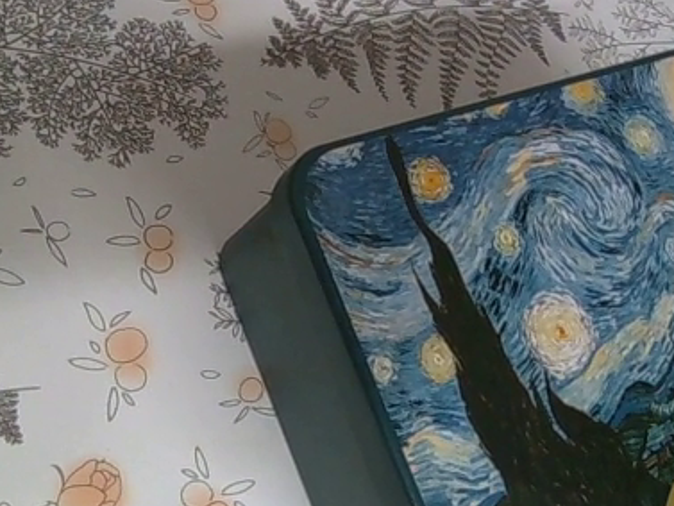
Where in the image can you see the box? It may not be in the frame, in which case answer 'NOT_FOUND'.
(565, 347)
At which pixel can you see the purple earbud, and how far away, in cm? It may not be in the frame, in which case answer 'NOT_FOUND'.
NOT_FOUND
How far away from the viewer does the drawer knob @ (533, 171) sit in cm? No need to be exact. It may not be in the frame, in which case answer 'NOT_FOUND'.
NOT_FOUND
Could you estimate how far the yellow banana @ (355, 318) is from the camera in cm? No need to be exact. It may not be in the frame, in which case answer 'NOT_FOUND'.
NOT_FOUND
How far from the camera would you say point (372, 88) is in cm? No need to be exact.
28
